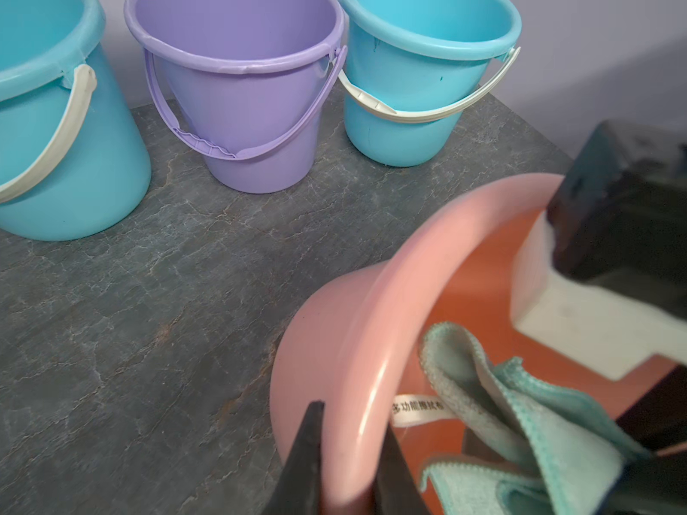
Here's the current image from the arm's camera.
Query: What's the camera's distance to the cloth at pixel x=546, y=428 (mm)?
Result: about 83 mm
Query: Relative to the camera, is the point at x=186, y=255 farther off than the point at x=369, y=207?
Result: no
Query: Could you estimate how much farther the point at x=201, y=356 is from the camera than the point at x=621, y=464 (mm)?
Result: about 207 mm
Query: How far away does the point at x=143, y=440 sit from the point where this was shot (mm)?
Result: about 252 mm
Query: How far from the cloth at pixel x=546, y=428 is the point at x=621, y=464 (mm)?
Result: about 22 mm
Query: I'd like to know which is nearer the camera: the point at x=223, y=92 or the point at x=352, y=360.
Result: the point at x=352, y=360
